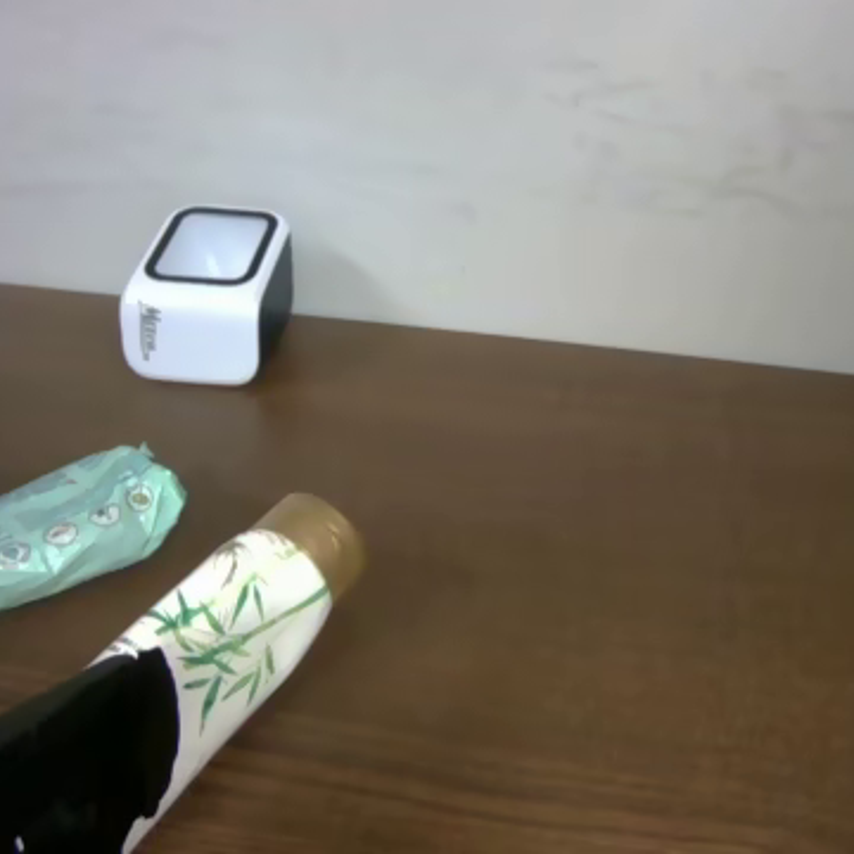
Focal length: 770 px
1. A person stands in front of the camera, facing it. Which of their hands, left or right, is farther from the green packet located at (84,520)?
Left
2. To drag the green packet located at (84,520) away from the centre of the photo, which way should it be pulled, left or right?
Left
